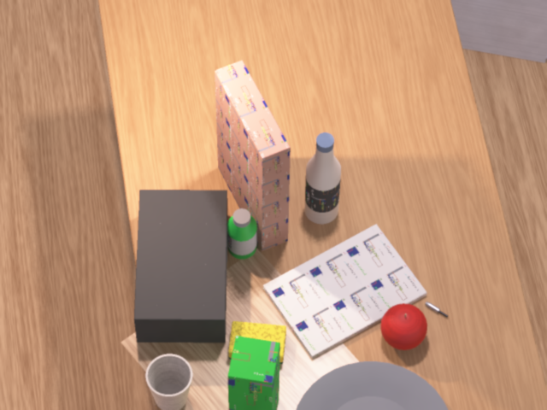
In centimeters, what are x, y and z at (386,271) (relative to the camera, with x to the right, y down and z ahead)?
(19.6, 11.5, 352.1)

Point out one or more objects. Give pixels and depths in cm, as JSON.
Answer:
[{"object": "bottle", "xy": [322, 182], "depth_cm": 345.8}, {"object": "book", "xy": [344, 290], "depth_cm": 350.1}]

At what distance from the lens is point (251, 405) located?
3.271 m

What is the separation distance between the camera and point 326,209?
139.26 inches

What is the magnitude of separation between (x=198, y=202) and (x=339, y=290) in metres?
0.286

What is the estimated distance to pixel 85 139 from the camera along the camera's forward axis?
438.0cm

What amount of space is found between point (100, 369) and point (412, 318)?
919 millimetres

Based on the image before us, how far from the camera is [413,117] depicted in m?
3.694

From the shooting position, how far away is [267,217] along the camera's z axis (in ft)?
11.341

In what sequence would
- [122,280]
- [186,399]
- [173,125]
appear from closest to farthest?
[186,399]
[173,125]
[122,280]

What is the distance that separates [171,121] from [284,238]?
0.323 m

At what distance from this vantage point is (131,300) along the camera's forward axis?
13.726ft

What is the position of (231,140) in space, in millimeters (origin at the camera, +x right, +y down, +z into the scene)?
(-72, -110, 3451)

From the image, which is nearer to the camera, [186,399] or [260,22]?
[186,399]

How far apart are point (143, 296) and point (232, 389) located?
27.1 cm

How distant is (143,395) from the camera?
407.6 cm

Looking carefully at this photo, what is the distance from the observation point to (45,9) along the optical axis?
4.552 metres

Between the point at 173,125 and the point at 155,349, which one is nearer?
the point at 155,349
